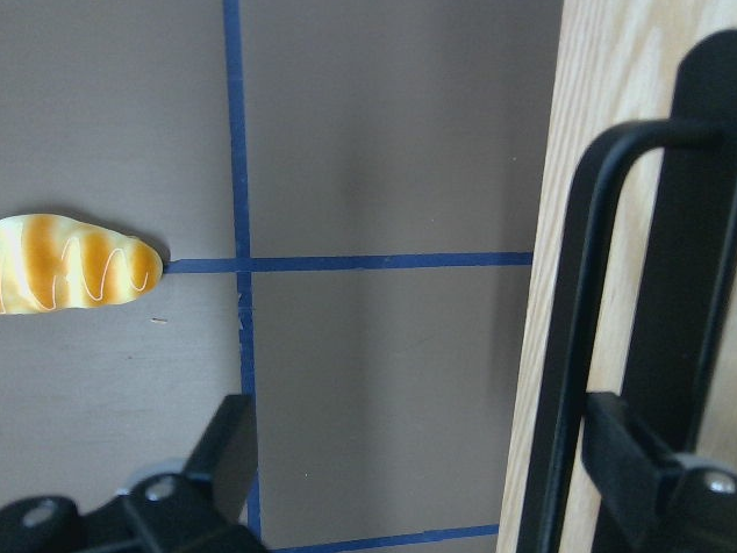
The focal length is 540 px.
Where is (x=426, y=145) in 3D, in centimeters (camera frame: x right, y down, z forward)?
(4.0, -9.0, 37.4)

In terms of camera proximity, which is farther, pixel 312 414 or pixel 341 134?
pixel 312 414

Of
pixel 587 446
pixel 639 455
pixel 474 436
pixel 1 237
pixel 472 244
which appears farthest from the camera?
pixel 474 436

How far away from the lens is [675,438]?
14.3cm

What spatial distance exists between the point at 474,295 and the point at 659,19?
26.0cm

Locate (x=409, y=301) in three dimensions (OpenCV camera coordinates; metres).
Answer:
(0.031, 0.018, 0.402)

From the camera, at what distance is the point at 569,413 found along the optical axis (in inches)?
5.40

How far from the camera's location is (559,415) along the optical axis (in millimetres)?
138

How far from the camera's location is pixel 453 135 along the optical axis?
0.38 m

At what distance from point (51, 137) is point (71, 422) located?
0.19m

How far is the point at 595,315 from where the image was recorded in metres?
0.13

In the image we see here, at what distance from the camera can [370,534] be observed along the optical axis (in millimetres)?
449

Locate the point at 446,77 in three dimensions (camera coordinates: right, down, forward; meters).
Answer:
(0.053, -0.134, 0.365)

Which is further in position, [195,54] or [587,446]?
[195,54]

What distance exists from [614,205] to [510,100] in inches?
10.98

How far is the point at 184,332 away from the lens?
1.248 ft

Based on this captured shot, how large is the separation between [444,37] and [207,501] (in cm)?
33.4

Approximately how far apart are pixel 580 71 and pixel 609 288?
87mm

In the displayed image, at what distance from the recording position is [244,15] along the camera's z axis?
13.21 inches

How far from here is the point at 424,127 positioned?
371mm

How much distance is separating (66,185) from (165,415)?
0.560 feet

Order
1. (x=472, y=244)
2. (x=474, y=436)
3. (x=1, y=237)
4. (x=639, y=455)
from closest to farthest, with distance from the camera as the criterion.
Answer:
1. (x=639, y=455)
2. (x=1, y=237)
3. (x=472, y=244)
4. (x=474, y=436)

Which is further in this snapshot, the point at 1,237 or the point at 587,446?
the point at 1,237
